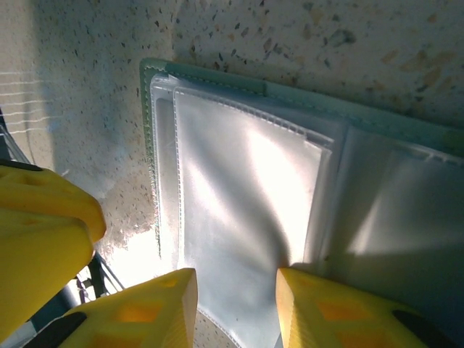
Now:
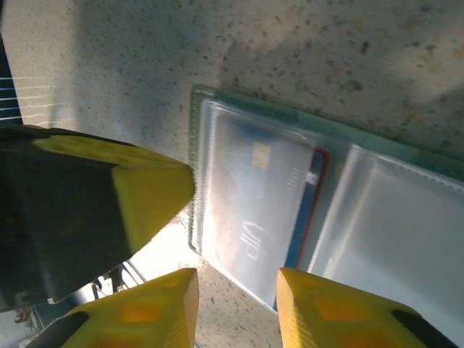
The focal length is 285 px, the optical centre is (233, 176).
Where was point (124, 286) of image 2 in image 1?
[107, 293]
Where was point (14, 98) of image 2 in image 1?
out of view
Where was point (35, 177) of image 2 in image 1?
out of view
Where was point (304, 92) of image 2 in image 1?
[276, 55]
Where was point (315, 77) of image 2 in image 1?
[289, 32]
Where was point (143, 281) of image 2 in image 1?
[122, 288]
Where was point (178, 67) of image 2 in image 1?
[130, 39]
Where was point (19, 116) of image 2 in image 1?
[1, 114]
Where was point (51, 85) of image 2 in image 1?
[20, 77]
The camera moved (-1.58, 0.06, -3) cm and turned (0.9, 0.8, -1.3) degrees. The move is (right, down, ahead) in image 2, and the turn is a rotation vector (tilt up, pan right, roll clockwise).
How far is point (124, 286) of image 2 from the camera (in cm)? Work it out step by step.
Match in image 1: (107, 293)
Lens distortion: small
Without the rotation = (107, 293) rotated by (-0.9, -0.8, 1.3) degrees = (99, 296)
Disparity in x = 99 - 124 = -25 px
Pixels from centre = 99 - 233 = -134 px
Depth = (focal length · move right - pixels from centre · move ahead) / disparity = (285 · (-1.58) - (-134) · (-3)) / (-25) = (-450.3 - 402) / (-25) = -852.3 / (-25) = 34.1 cm
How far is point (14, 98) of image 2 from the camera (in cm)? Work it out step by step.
Match in image 1: out of view, so can't triangulate
Depth by eye ≈ 50.8 cm
